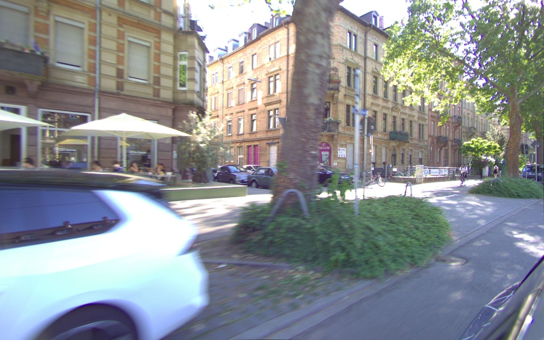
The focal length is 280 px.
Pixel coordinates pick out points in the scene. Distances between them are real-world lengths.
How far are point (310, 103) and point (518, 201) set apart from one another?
13459mm

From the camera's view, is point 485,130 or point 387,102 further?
point 485,130

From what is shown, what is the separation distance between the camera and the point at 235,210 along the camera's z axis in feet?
26.8

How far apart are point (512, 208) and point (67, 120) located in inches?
864

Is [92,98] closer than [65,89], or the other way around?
[65,89]

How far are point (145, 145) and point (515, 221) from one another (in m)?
20.2

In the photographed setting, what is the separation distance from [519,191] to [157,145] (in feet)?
62.9

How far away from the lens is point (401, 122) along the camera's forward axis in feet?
110

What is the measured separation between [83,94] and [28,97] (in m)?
1.94

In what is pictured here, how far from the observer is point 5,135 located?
15.4 metres

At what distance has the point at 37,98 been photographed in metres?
11.9

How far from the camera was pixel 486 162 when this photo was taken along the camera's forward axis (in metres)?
34.9

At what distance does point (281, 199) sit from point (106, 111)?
12126mm

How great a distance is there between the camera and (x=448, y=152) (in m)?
45.4

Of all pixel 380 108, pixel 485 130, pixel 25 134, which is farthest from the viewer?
pixel 485 130

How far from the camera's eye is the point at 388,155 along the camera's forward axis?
103ft

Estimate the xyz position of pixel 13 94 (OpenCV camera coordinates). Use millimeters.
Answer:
(-10393, -2848, 11469)

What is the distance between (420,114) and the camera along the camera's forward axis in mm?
37514

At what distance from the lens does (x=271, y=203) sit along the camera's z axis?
510cm

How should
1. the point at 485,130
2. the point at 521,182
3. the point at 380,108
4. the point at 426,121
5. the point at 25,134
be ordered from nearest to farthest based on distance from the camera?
the point at 25,134 < the point at 521,182 < the point at 380,108 < the point at 426,121 < the point at 485,130

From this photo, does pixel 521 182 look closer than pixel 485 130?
Yes

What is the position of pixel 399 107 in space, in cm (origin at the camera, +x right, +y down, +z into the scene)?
(1523, -661, 3277)

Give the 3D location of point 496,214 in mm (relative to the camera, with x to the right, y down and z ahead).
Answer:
(7394, 1476, 9111)
